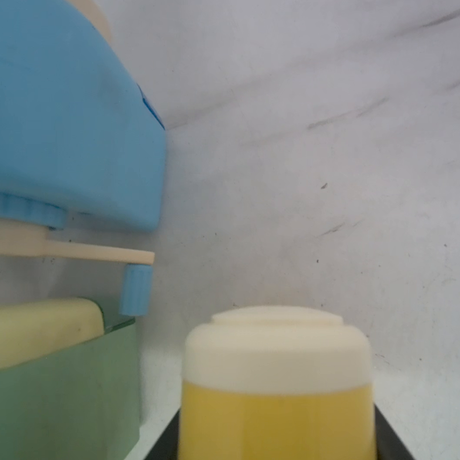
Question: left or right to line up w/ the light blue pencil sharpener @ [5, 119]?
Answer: Left.

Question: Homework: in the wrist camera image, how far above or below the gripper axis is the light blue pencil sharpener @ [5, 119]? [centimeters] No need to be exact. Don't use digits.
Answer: Eight centimetres up.

